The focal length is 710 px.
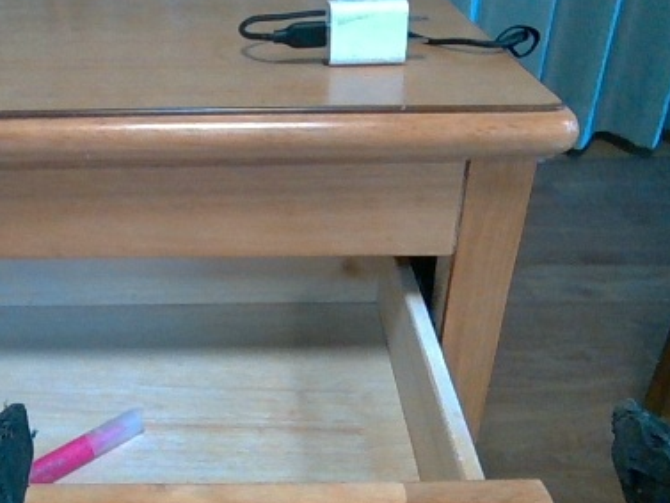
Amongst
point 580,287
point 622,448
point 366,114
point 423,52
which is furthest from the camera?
point 580,287

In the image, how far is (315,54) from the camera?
1.511 ft

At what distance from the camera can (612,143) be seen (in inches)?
70.62

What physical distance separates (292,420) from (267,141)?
0.609 ft

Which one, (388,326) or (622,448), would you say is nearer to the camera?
(622,448)

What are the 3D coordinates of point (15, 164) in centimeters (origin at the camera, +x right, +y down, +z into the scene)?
(-16.9, -4.6, 35.8)

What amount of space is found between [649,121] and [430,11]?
1.35 m

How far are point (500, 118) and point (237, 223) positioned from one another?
150 mm

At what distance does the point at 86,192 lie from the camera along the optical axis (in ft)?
1.23

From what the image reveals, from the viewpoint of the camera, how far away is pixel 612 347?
1063 millimetres

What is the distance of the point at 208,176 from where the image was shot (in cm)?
37.8

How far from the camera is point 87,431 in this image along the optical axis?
1.405 feet

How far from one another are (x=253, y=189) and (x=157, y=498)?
0.586 ft

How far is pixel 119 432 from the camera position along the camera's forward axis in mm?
420

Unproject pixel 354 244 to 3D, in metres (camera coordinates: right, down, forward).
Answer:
(0.010, -0.004, 0.410)

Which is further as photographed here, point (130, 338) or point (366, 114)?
point (130, 338)

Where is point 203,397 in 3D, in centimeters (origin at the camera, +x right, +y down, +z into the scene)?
(-8.7, 9.7, 46.1)

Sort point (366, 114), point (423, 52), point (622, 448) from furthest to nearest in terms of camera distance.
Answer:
point (423, 52)
point (366, 114)
point (622, 448)

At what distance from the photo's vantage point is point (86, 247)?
396 millimetres

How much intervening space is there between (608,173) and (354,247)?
1364 millimetres

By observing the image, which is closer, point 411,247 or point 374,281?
point 411,247

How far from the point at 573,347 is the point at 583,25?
3.011 feet

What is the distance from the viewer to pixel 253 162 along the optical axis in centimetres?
37.5
